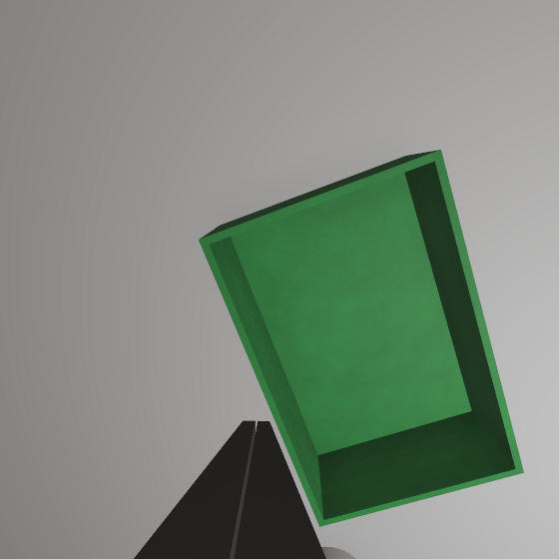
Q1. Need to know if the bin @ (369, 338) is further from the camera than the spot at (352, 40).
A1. Yes

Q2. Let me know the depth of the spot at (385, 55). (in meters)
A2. 0.331m

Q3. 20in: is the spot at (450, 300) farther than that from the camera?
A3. No

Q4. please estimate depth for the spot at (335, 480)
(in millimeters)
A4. 388mm

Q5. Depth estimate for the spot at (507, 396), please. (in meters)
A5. 0.408m

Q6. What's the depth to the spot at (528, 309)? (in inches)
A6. 15.1in

